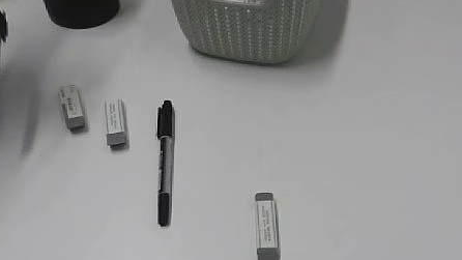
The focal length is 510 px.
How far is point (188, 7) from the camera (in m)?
0.48
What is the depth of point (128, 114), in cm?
47.6
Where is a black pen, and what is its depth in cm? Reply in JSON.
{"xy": [167, 114], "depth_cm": 46.8}
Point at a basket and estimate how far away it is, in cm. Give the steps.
Pixel: (265, 31)
Edge pixels: (177, 19), (314, 19)
Apparent size = 314 - 177 = 137 px
Real size ≈ 13.4 cm
Depth = focal length * real size / apparent size = 510 * 13.4 / 137 = 49.9 cm
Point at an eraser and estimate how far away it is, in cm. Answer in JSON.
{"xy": [265, 206], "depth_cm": 40.4}
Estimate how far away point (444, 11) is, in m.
0.59
